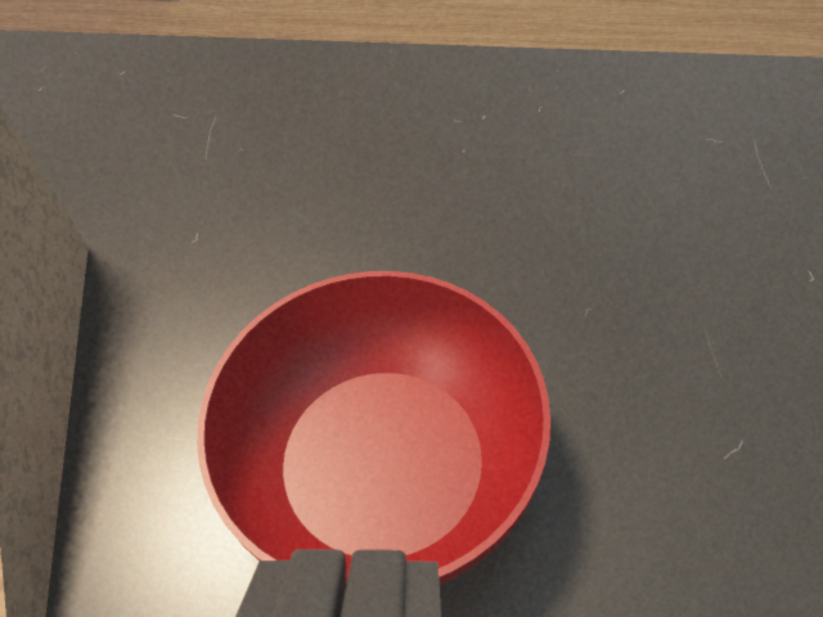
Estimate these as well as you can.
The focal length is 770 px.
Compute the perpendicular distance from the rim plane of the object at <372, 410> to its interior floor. 32 mm
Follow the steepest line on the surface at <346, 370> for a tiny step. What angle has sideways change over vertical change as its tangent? 49°
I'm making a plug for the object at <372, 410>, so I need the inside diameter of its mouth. 92 mm
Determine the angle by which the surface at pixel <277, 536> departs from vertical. 38°
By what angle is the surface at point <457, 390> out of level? 41°
